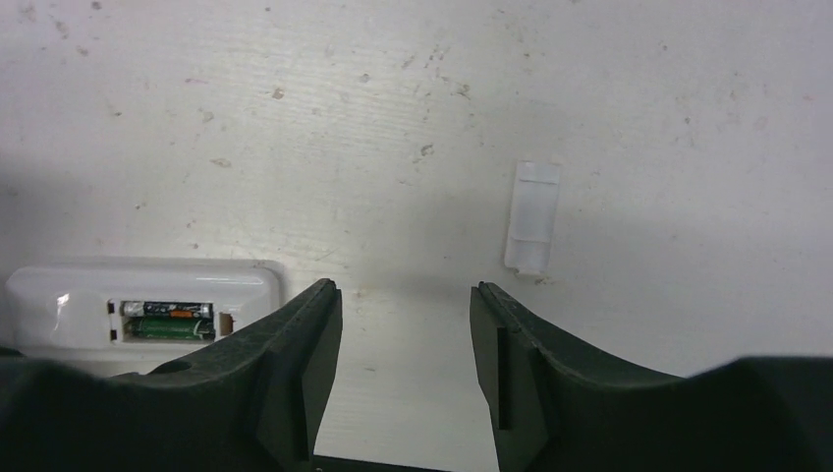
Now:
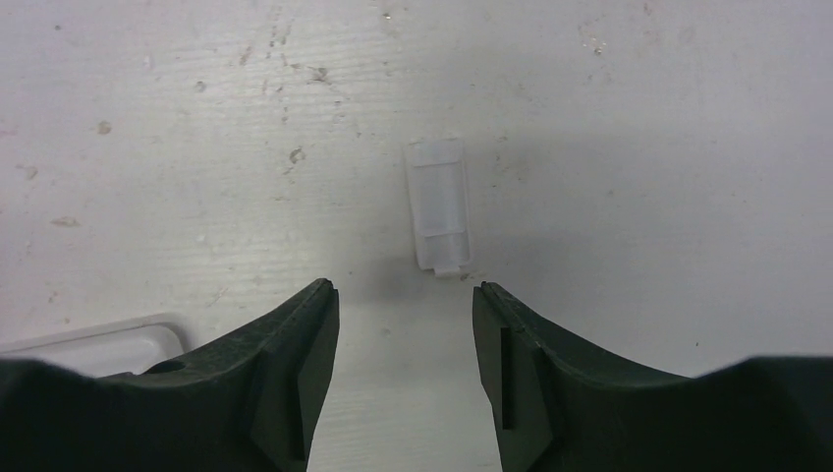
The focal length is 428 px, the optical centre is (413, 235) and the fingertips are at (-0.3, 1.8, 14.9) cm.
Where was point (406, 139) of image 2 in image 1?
[519, 156]
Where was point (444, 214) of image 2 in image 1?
[535, 224]
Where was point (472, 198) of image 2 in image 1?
[560, 216]
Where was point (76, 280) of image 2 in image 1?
[214, 214]
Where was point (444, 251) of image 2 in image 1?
[527, 255]
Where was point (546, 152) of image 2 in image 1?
[629, 192]
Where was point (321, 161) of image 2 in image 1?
[446, 159]
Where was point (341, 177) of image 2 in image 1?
[458, 175]
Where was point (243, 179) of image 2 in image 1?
[378, 159]
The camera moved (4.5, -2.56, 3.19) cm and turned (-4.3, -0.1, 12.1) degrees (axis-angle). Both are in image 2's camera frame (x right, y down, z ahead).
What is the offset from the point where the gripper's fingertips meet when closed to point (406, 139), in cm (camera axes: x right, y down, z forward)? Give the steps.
Same point in image 1: (519, 156)
Lens distortion: small
With the camera's turn undone = (519, 156) rotated by (4.3, 0.1, -12.1) degrees = (499, 101)
Disparity in x = 499 - 406 = 93 px
Pixels from centre = 499 - 413 = 86 px
Depth = (focal length * move right - pixels from centre * move ahead) / disparity = (428 * 4.5 - 86 * 3.19) / 93 = (1926 - 274.34) / 93 = 1651.66 / 93 = 17.8 cm
Right of the camera = (x - centre x) * depth / focal length = (406 - 413) * 17.8 / 428 = -0.3 cm
Down from the camera = (y - centre y) * depth / focal length = (139 - 235) * 17.8 / 428 = -4.0 cm
From the fingertips = (right, down, depth) - fingertips = (-0.3, -4.0, 17.8) - (-0.3, 1.8, 14.9) = (0.0, -5.8, 2.9) cm
Between the fingers? no
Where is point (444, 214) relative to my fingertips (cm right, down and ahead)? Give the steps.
Same point in image 1: (535, 224)
Lens distortion: small
With the camera's turn undone = (535, 224) rotated by (4.3, 0.1, -12.1) degrees = (528, 166)
Disparity in x = 528 - 444 = 84 px
Pixels from centre = 528 - 413 = 115 px
Depth = (focal length * move right - pixels from centre * move ahead) / disparity = (428 * 4.5 - 115 * 3.19) / 84 = (1926 - 366.85) / 84 = 1559.15 / 84 = 18.6 cm
Right of the camera = (x - centre x) * depth / focal length = (444 - 413) * 18.6 / 428 = 1.3 cm
Down from the camera = (y - centre y) * depth / focal length = (214 - 235) * 18.6 / 428 = -0.9 cm
From the fingertips = (right, down, depth) - fingertips = (1.3, -0.9, 18.6) - (-0.3, 1.8, 14.9) = (1.6, -2.7, 3.7) cm
Between the fingers? no
